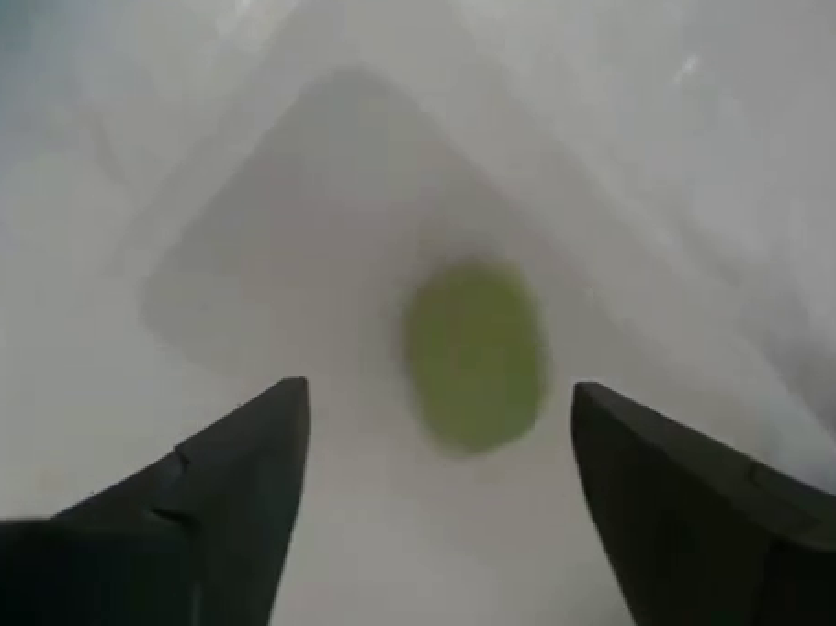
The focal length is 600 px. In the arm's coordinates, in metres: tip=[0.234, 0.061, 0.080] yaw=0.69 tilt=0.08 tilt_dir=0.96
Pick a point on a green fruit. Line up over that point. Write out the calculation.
Green fruit: at (471, 320)
Going straight down, the gripper lands at: (403, 263)
Error right in the picture: about 0.023 m
Error up in the picture: about -0.021 m
Picture right, in the arm's axes = (cos(yaw), sin(yaw)) = (cos(0.69), sin(0.69)) = (0.771, 0.637)
Picture up, in the arm's axes = (-sin(yaw), cos(yaw)) = (-0.637, 0.771)
Move = error right * picture right + error up * picture up = 0.023 * (0.771, 0.637) + (-0.021) * (-0.637, 0.771) = (0.031, -0.002) m
Goal = tip + move = (0.234, 0.061) + (0.031, -0.002) = (0.265, 0.059) m
Distance to move = sqrt(0.031^2 + (-0.002)^2) = 0.031 m
Lined up before the move (within 0.02 m)? 0.031 >= 0.02, so no
